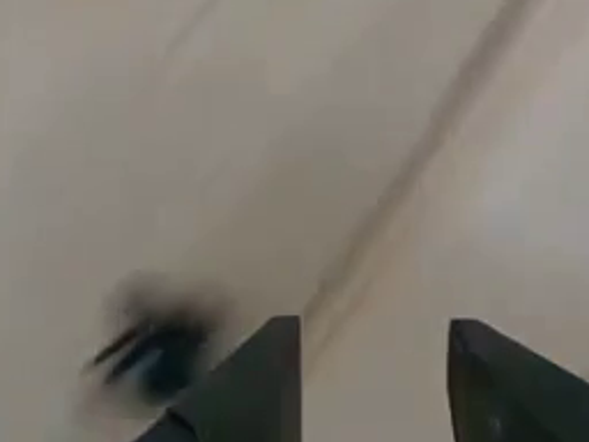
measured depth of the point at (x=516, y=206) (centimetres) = 16
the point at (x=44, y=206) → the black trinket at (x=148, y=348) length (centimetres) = 4
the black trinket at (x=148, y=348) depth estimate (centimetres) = 17
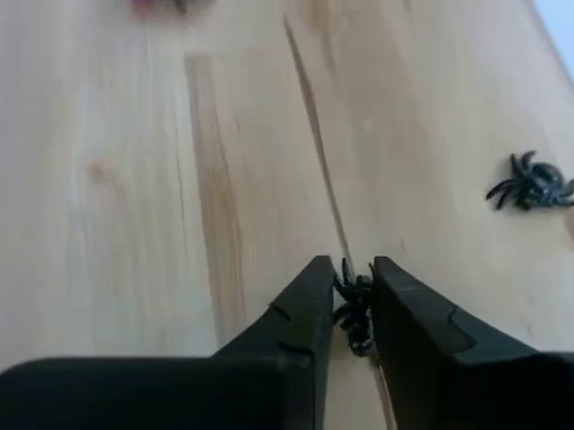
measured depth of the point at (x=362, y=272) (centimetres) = 12
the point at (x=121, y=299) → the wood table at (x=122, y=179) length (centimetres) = 4
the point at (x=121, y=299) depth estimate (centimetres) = 12
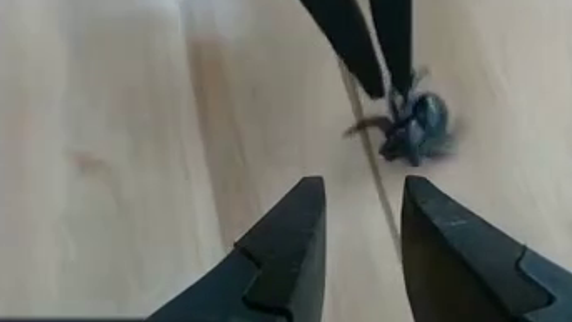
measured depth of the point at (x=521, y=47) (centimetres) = 15
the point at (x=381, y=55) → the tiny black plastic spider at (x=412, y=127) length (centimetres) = 4
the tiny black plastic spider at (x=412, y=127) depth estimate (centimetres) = 15
